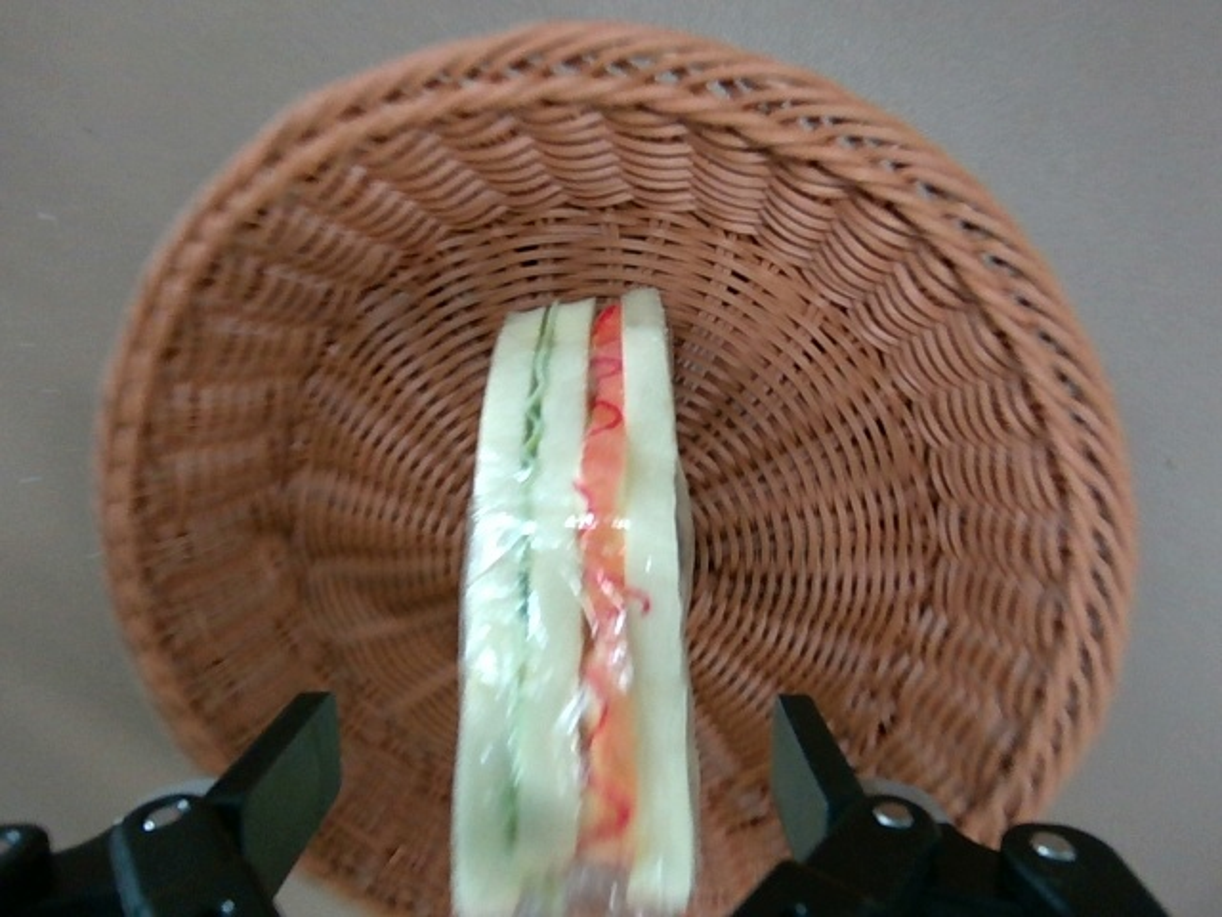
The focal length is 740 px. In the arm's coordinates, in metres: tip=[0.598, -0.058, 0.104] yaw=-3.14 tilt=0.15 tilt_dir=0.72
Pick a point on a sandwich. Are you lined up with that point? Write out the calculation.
Sandwich: pixel (573, 612)
Where the gripper would land: (561, 705)
Gap right in the picture ~ 0.004 m
Gap up in the picture ~ 0.023 m
Picture right, in the arm's axes = (cos(yaw), sin(yaw)) = (cos(-3.14), sin(-3.14)) = (-1.000, -0.002)
Picture up, in the arm's axes = (-sin(yaw), cos(yaw)) = (0.002, -1.000)
Move = gap right * picture right + gap up * picture up = 0.004 * (-1.000, -0.002) + 0.023 * (0.002, -1.000) = (-0.004, -0.023) m
Target = tip + move = (0.598, -0.058) + (-0.004, -0.023) = (0.594, -0.081) m
Length of the move = sqrt((-0.004)**2 + (-0.023)**2) = 0.023 m
Lined up (within 0.02 m)? 0.023 >= 0.02, so no
